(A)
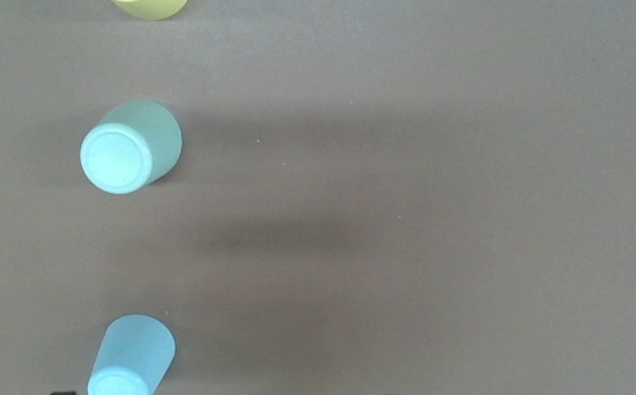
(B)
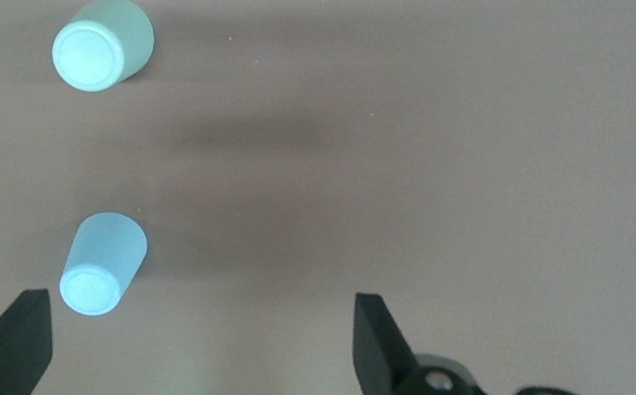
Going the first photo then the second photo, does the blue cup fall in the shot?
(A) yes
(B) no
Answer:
B
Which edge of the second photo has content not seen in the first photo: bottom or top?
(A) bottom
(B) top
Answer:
A
